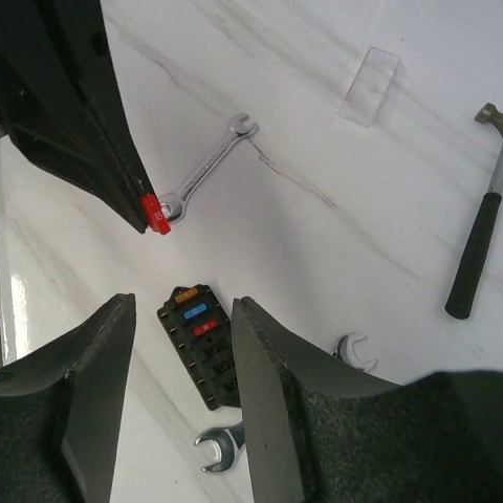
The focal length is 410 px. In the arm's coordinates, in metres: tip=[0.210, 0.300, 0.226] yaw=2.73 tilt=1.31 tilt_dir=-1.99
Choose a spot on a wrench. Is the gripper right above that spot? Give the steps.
Wrench: pixel (227, 439)
Where the gripper would land: (179, 383)
Gap right in the picture ≈ 0.038 m
Gap up in the picture ≈ -0.042 m
Picture right, in the arm's axes = (cos(yaw), sin(yaw)) = (cos(2.73), sin(2.73)) = (-0.916, 0.400)
Picture up, in the arm's axes = (-sin(yaw), cos(yaw)) = (-0.400, -0.916)
Move = gap right * picture right + gap up * picture up = 0.038 * (-0.916, 0.400) + (-0.042) * (-0.400, -0.916) = (-0.018, 0.054) m
New position = tip + move = (0.210, 0.300) + (-0.018, 0.054) = (0.192, 0.354) m
Length of the move = sqrt((-0.018)^2 + 0.054^2) = 0.057 m
Lined up (within 0.02 m)? 0.057 >= 0.02, so no
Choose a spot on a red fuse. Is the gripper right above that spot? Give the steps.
Red fuse: pixel (206, 327)
Where the gripper would land: (179, 383)
Gap right in the picture ≈ 0.022 m
Gap up in the picture ≈ 0.038 m
Picture right, in the arm's axes = (cos(yaw), sin(yaw)) = (cos(2.73), sin(2.73)) = (-0.916, 0.400)
Picture up, in the arm's axes = (-sin(yaw), cos(yaw)) = (-0.400, -0.916)
Move = gap right * picture right + gap up * picture up = 0.022 * (-0.916, 0.400) + 0.038 * (-0.400, -0.916) = (-0.035, -0.026) m
New position = tip + move = (0.210, 0.300) + (-0.035, -0.026) = (0.175, 0.274) m
Length of the move = sqrt((-0.035)^2 + (-0.026)^2) = 0.044 m
Lined up (within 0.02 m)? 0.044 >= 0.02, so no
